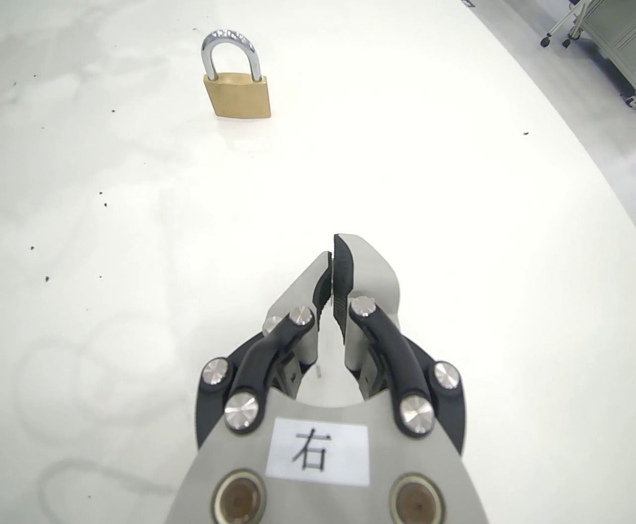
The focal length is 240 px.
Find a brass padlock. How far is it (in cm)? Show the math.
Location: (237, 95)
Endpoints: (228, 30), (239, 118)
Apparent size = √((239 − 228)² + (118 − 30)²) = 89 px
Physical size ≈ 5.9 cm
Depth = focal length × physical size ÷ apparent size = 240 × 5.9 ÷ 89 = 15.9 cm
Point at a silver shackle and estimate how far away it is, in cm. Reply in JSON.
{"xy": [217, 37], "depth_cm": 13.9}
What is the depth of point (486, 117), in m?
0.224
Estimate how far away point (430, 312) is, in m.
0.162
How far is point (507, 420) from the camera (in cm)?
14.6
